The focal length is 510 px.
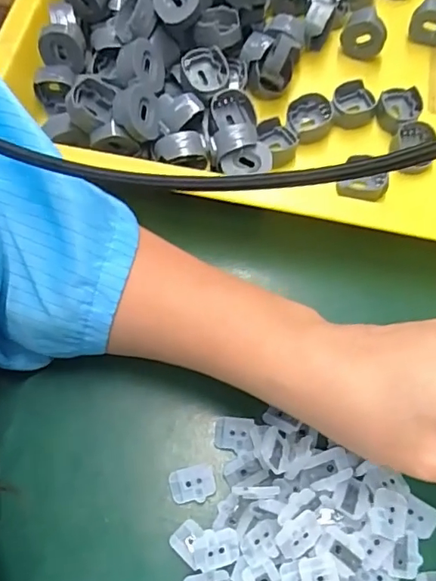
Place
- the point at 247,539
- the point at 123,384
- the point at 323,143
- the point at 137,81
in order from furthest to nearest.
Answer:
the point at 323,143 → the point at 137,81 → the point at 123,384 → the point at 247,539

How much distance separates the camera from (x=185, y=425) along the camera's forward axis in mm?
251

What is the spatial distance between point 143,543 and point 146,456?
0.132 feet

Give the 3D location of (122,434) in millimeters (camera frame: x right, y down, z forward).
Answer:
(-47, 72, 249)

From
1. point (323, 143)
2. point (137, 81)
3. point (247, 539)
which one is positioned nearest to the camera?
point (247, 539)

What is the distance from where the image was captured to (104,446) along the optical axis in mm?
245

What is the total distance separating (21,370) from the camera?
25.8cm

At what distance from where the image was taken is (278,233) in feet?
1.029

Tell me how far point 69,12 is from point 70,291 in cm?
19.1

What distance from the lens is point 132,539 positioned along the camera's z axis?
225mm

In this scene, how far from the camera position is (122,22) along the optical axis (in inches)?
13.12

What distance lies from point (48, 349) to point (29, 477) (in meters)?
0.062

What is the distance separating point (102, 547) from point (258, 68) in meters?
0.285

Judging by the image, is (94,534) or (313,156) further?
(313,156)

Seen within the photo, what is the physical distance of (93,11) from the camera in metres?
0.344

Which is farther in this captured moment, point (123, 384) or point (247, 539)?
point (123, 384)

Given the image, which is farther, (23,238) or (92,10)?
(92,10)

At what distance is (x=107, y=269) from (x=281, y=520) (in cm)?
13.3

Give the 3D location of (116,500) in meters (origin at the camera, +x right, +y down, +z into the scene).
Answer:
(-0.048, 0.100, 0.233)

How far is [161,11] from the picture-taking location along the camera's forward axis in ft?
1.037

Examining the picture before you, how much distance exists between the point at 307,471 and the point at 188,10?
256 mm

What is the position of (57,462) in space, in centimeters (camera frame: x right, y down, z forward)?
(-7.8, 8.4, 24.2)

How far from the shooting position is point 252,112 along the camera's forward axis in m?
0.318
